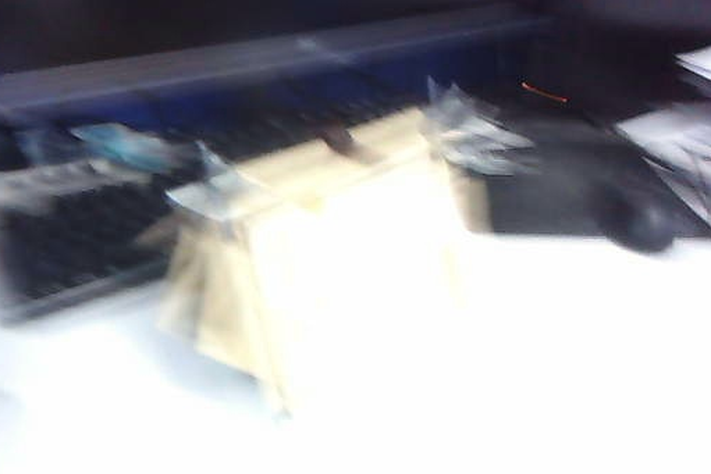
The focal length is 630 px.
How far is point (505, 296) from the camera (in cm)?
50.8
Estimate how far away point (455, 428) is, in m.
0.393
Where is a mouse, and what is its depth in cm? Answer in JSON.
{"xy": [630, 218], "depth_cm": 58.3}
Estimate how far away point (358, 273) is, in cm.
38.8
